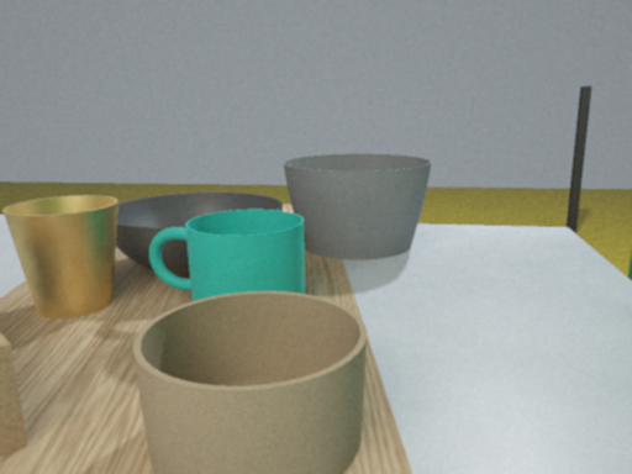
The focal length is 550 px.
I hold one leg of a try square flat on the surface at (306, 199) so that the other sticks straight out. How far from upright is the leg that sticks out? Around 79°
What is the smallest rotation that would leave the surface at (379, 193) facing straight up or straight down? Around 81°
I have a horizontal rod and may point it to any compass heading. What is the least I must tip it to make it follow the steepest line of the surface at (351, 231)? Around 77°
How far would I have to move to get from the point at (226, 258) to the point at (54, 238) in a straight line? Around 0.136 m
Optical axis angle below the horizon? Around 15°
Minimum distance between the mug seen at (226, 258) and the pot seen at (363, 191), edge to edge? Around 0.099 m
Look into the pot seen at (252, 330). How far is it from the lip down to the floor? Around 0.055 m
